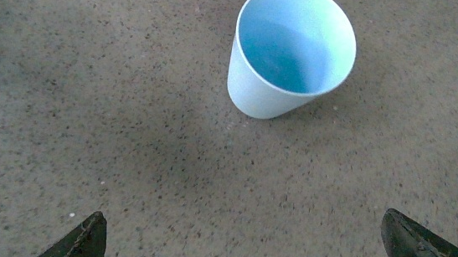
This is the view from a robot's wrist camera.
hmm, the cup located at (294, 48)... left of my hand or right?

Right, I think.

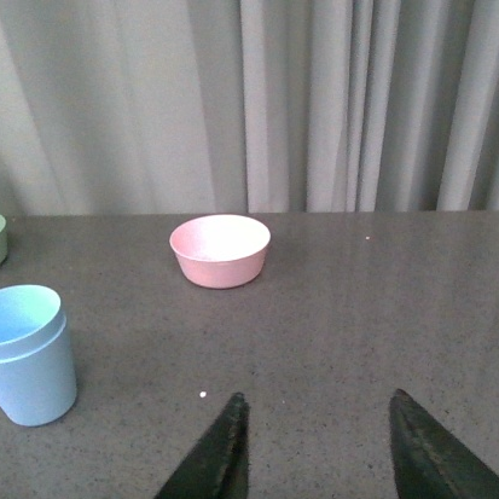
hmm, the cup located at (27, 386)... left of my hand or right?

Left, I think.

